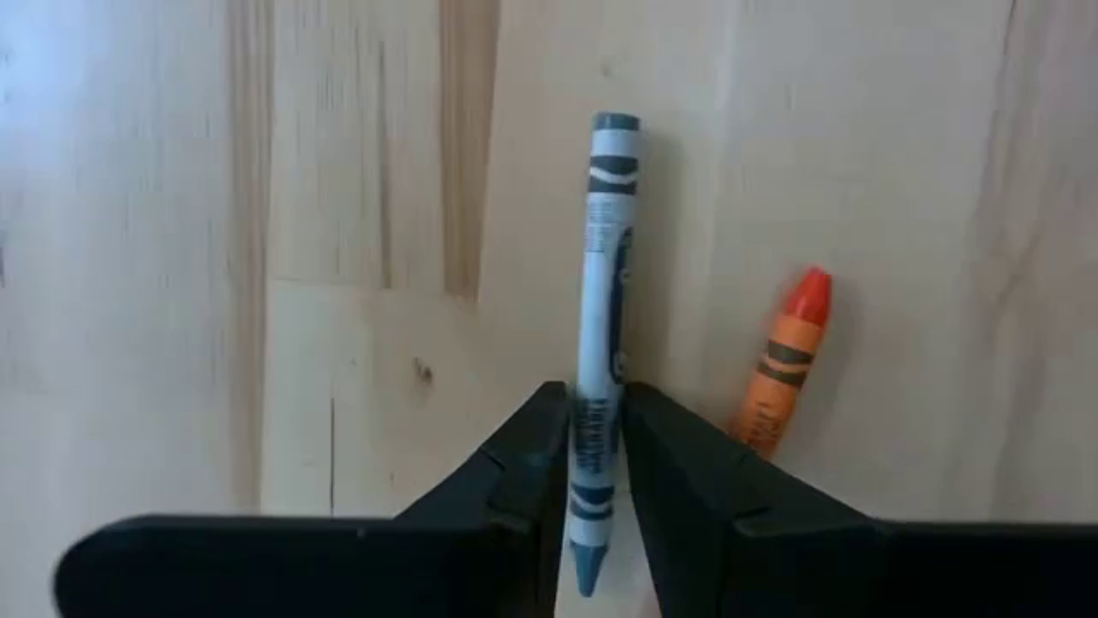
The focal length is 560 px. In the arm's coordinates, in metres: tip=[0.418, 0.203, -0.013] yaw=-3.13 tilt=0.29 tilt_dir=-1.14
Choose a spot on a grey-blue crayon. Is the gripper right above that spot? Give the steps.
Grey-blue crayon: pixel (599, 294)
Spot straight below the gripper: (603, 410)
Offset right in the image ≈ 0.000 m
Offset up in the image ≈ 0.024 m
Image right, in the arm's axes = (cos(yaw), sin(yaw)) = (cos(-3.13), sin(-3.13)) = (-1.000, -0.012)
Image up, in the arm's axes = (-sin(yaw), cos(yaw)) = (0.012, -1.000)
Move = offset right · image right + offset up · image up = 0.000 · (-1.000, -0.012) + 0.024 · (0.012, -1.000) = (0.000, -0.024) m
Goal = tip + move = (0.418, 0.203) + (0.000, -0.024) = (0.418, 0.179) m
Distance to move = √(0.000² + (-0.024)²) = 0.024 m
Lined up (within 0.02 m)? 0.024 ≥ 0.02, so no
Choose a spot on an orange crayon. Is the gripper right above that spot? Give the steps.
Orange crayon: pixel (784, 364)
Spot straight below the gripper: (603, 410)
Offset right in the image ≈ 0.030 m
Offset up in the image ≈ 0.013 m
Image right, in the arm's axes = (cos(yaw), sin(yaw)) = (cos(-3.13), sin(-3.13)) = (-1.000, -0.012)
Image up, in the arm's axes = (-sin(yaw), cos(yaw)) = (0.012, -1.000)
Move = offset right · image right + offset up · image up = 0.030 · (-1.000, -0.012) + 0.013 · (0.012, -1.000) = (-0.030, -0.013) m
Goal = tip + move = (0.418, 0.203) + (-0.030, -0.013) = (0.388, 0.190) m
Distance to move = √((-0.030)² + (-0.013)²) = 0.033 m
Lined up (within 0.02 m)? 0.033 ≥ 0.02, so no
